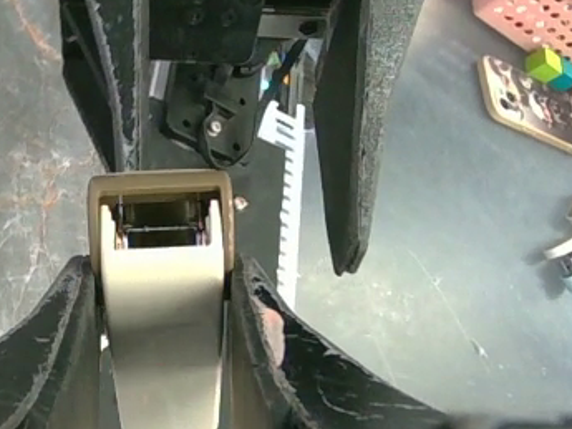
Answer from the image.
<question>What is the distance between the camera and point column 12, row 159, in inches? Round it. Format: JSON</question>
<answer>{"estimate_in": 15}</answer>
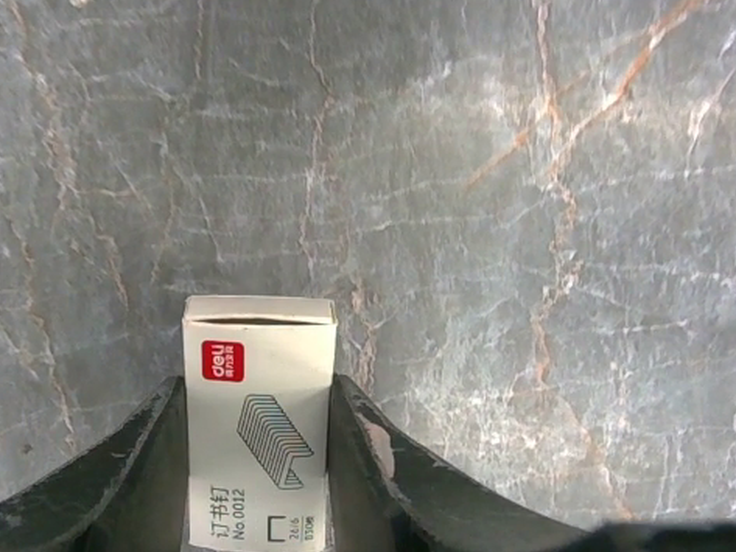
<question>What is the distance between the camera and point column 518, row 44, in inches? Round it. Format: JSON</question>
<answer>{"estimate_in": 7}</answer>
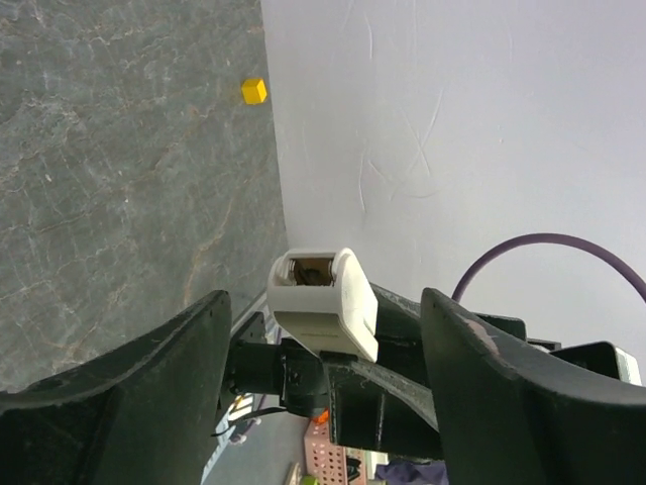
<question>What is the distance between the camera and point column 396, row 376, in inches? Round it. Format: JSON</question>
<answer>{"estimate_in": 7}</answer>
